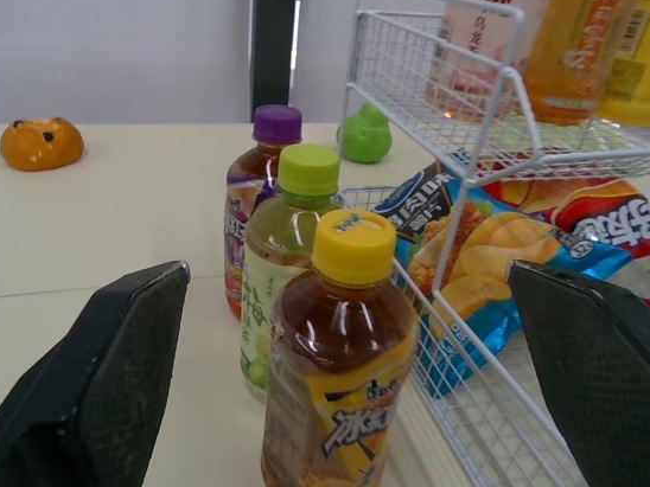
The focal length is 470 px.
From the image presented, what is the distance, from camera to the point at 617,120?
1.150ft

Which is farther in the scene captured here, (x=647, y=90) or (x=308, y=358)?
(x=647, y=90)

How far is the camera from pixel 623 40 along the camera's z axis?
32.3cm

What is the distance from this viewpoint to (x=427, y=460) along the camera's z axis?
0.267 metres

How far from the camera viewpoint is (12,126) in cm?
50.4

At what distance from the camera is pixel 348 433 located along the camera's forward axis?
19.2cm

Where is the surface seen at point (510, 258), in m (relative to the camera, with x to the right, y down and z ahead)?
(0.114, 0.009, 0.293)

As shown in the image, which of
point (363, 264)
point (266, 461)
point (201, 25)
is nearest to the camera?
point (363, 264)

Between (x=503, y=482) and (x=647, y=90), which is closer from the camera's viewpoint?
(x=503, y=482)

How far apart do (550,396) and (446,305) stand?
200 mm

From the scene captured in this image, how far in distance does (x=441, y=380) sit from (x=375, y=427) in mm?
113

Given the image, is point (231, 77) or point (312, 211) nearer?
point (312, 211)

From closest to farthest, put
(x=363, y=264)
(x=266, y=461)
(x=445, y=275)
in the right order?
(x=363, y=264)
(x=266, y=461)
(x=445, y=275)

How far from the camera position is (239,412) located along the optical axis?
278 mm

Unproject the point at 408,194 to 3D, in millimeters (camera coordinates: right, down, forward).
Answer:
(64, -38, 364)

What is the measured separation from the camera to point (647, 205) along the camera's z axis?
0.352m

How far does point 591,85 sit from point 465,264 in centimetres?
15.4

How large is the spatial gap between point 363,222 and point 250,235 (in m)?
0.079

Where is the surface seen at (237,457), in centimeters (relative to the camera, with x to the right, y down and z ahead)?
(-4.7, 11.6, 25.5)

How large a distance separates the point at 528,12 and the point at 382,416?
0.247m

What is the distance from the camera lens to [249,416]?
27.7 cm

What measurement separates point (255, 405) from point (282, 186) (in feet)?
0.457

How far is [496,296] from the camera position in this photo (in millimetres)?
295
